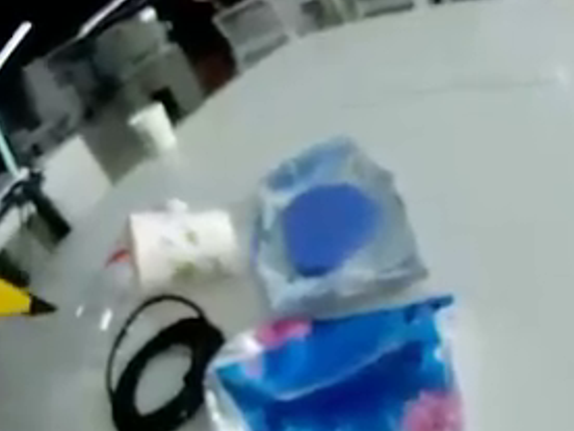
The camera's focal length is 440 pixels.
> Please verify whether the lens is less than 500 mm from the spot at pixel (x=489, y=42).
no
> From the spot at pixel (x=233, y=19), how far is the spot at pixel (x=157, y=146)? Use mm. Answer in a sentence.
Measured point to point, the spot at pixel (x=233, y=19) and the spot at pixel (x=157, y=146) are 2404 mm apart.
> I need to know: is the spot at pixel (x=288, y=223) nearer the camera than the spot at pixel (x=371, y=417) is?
no
